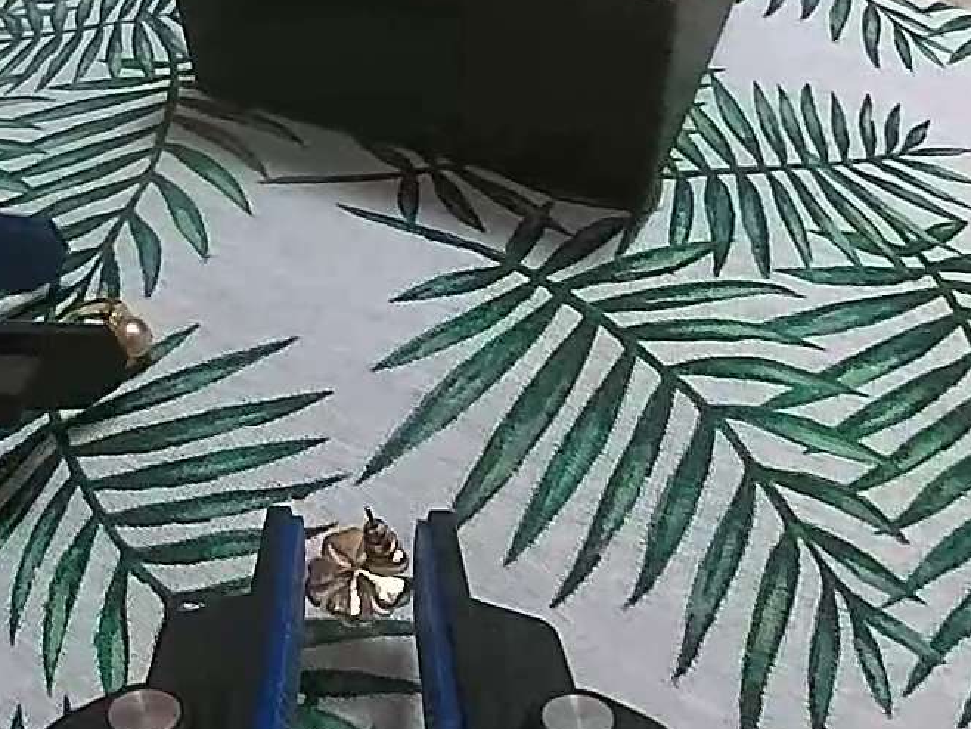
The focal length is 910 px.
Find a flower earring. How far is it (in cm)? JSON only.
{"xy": [357, 573], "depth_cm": 12.8}
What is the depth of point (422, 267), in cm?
19.6
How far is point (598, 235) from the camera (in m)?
0.198
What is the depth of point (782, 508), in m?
0.148
